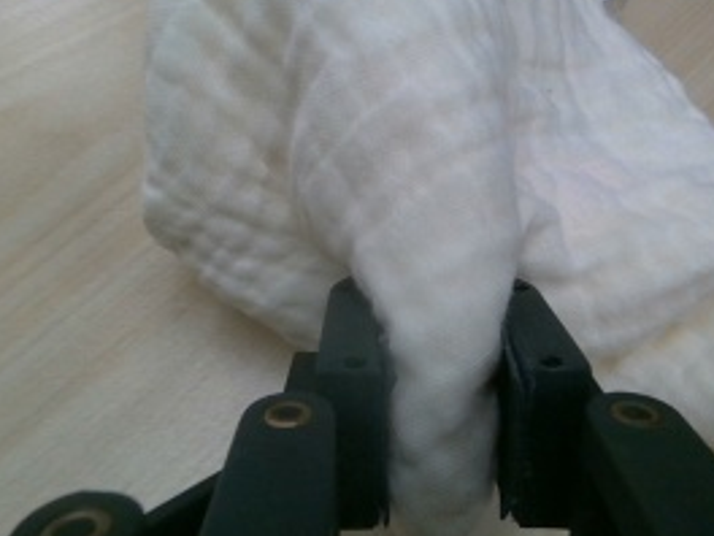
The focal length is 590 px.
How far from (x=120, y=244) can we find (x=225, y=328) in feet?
0.10

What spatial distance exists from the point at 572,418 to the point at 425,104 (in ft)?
0.16

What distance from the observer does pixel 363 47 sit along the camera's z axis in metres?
0.09

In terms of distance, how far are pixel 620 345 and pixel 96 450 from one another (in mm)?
101

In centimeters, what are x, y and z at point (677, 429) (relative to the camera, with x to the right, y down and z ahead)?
(3.6, 1.8, 6.4)

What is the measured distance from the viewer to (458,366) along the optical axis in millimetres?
81

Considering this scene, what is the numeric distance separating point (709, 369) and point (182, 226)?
3.98 inches

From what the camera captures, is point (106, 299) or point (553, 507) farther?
point (106, 299)

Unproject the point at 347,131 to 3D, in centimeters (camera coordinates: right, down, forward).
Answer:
(-0.1, -2.0, 8.8)

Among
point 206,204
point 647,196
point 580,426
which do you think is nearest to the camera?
point 580,426

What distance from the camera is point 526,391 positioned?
0.07 meters

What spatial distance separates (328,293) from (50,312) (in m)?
0.07

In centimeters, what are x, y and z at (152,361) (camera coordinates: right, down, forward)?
(-4.1, 1.9, 12.0)

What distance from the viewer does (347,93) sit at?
8.7cm

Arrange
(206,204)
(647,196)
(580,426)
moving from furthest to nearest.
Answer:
1. (647,196)
2. (206,204)
3. (580,426)

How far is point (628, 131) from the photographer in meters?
0.14

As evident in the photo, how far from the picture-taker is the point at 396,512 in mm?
85

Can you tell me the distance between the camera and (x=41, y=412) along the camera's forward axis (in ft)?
0.37

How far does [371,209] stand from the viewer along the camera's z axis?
3.45 inches

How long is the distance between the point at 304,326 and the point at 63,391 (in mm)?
53

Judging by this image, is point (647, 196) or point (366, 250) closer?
point (366, 250)

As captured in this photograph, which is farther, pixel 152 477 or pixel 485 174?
pixel 152 477

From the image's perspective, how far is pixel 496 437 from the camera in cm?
8.5
